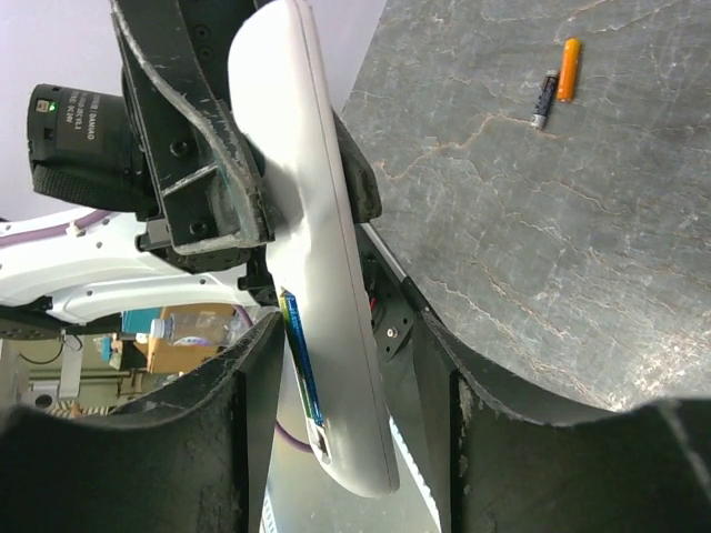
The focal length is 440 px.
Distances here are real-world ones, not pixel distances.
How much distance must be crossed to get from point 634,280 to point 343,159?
236mm

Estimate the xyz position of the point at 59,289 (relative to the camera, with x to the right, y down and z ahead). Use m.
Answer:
(-0.271, 0.020, 0.397)

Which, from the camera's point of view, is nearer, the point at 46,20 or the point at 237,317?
the point at 46,20

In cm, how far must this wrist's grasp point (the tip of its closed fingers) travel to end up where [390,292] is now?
31.2

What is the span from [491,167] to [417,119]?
13.2 centimetres

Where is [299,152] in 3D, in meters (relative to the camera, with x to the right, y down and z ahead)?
(-0.013, -0.028, 0.105)

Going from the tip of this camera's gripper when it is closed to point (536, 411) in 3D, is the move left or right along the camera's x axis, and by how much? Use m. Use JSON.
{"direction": "right", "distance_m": 0.031}

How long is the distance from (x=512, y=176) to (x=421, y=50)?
8.38 inches

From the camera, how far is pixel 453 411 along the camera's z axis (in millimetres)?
88

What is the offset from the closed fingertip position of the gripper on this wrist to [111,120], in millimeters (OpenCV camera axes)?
(-128, -97, 82)

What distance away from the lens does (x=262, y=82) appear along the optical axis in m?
0.105

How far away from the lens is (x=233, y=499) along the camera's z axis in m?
0.081

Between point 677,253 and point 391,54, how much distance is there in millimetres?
404

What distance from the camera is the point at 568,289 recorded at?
30.1cm

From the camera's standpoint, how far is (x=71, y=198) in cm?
23.9

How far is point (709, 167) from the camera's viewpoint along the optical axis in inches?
9.37

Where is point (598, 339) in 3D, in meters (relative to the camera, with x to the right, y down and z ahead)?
(0.159, 0.047, 0.280)

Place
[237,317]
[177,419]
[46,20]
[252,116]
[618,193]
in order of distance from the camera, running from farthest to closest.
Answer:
[237,317], [46,20], [618,193], [252,116], [177,419]

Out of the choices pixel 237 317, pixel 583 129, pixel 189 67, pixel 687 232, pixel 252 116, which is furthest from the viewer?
pixel 237 317

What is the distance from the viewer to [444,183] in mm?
422

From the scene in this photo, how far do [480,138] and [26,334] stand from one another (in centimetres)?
46.9

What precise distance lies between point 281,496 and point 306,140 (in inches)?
26.72

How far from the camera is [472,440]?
75 millimetres

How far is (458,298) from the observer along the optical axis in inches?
15.35

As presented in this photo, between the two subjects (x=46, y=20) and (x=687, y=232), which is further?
(x=46, y=20)

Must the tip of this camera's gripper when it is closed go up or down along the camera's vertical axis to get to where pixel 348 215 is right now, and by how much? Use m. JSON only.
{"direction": "up", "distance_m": 0.031}

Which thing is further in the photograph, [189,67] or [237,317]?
[237,317]
